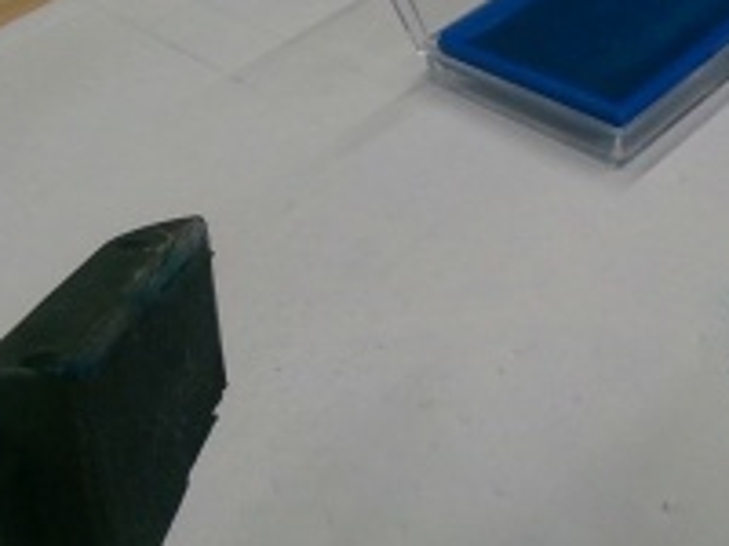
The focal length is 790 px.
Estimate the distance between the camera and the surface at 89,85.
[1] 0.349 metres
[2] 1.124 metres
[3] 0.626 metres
1
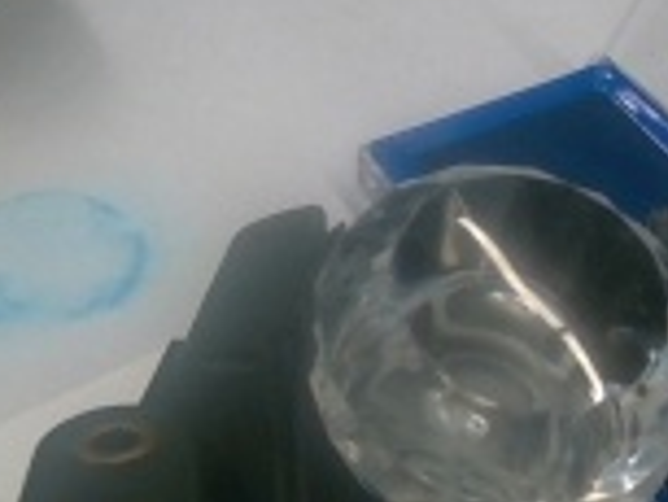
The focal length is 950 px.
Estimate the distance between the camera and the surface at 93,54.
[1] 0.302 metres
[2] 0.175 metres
1
